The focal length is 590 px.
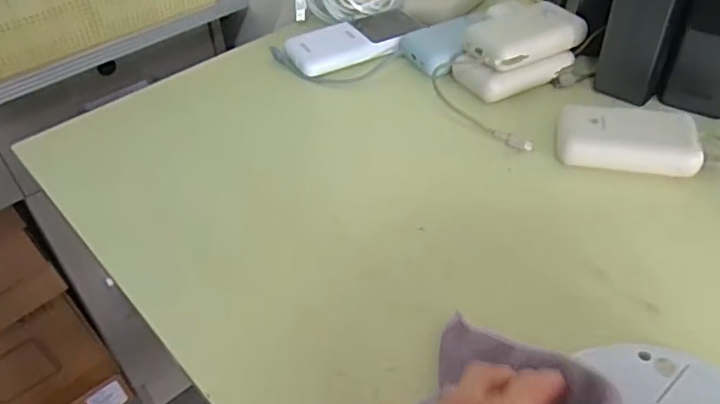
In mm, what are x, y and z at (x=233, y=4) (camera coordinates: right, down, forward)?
(-169, -264, 790)

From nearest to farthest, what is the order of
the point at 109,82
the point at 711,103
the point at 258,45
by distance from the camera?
the point at 711,103
the point at 258,45
the point at 109,82

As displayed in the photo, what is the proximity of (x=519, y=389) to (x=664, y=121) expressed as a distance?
0.299 meters

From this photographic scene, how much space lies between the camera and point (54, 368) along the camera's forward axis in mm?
1064

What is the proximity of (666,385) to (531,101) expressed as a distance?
318 mm

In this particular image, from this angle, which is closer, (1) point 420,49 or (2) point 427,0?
(1) point 420,49

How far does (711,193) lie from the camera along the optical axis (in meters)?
0.446

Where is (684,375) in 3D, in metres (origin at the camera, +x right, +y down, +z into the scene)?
(0.160, 0.086, 0.292)

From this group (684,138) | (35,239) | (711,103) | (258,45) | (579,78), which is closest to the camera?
(684,138)

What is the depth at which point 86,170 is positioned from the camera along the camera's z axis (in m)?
0.538

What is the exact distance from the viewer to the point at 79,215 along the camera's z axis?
53.0 cm

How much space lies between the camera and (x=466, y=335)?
1.128ft

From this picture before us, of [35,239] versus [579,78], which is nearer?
[579,78]

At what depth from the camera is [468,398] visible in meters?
0.270

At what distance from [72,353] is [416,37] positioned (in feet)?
2.855

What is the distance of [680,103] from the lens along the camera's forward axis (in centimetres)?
52.1

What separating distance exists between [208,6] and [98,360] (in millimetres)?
719

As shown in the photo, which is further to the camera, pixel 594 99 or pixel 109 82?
pixel 109 82

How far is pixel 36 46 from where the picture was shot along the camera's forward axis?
0.628m

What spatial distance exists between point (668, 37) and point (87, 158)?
1.692 ft

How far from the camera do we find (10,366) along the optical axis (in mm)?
1007

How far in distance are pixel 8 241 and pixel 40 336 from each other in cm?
24.2

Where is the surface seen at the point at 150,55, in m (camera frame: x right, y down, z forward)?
(-0.277, -0.193, 0.781)
